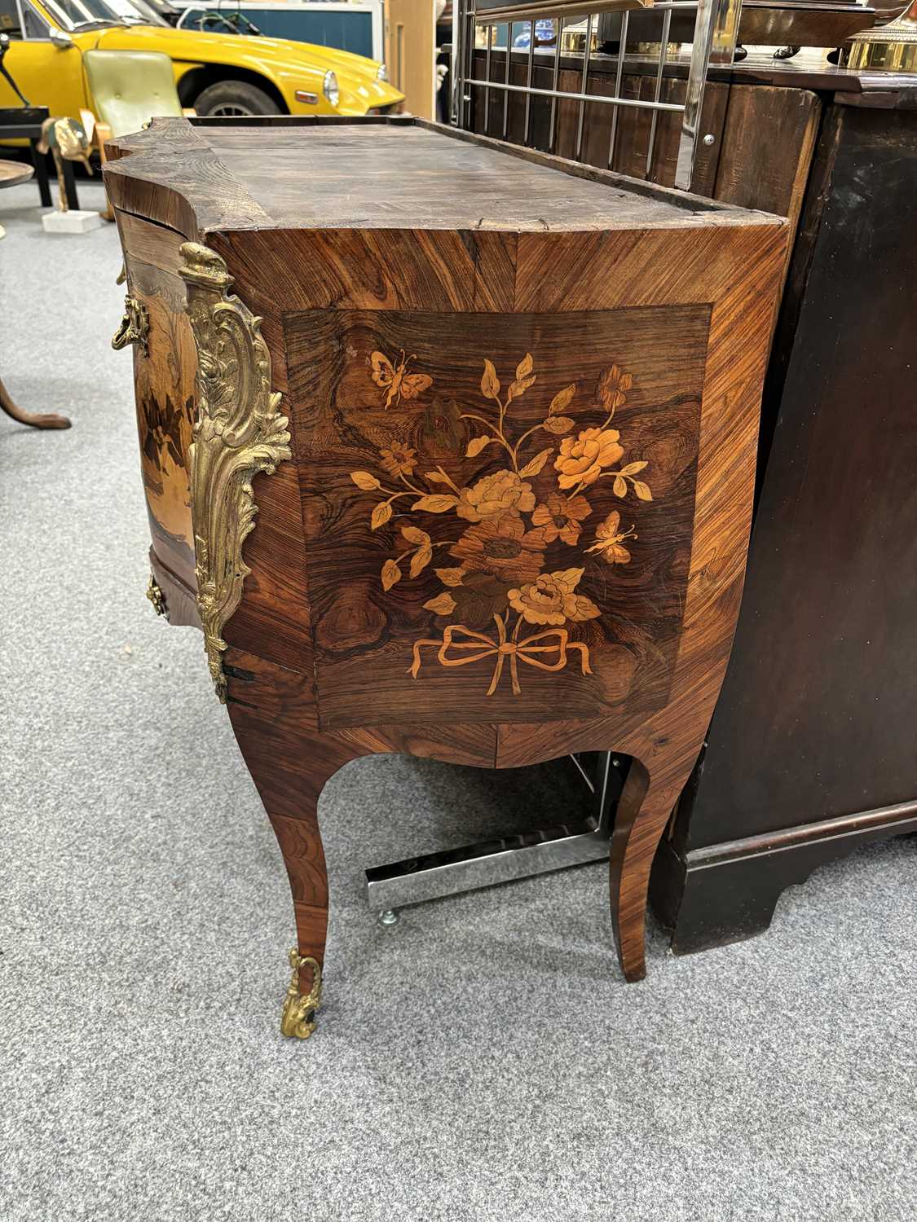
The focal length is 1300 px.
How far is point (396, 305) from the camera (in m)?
0.96
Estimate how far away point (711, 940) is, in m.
1.46
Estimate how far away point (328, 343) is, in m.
0.97
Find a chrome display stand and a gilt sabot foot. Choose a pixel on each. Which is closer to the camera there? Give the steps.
Chrome display stand: at (505, 850), depth ≈ 151.0 cm
Gilt sabot foot: at (298, 1001), depth ≈ 132.6 cm
Depths: 132.6 < 151.0
Closer to the camera: gilt sabot foot
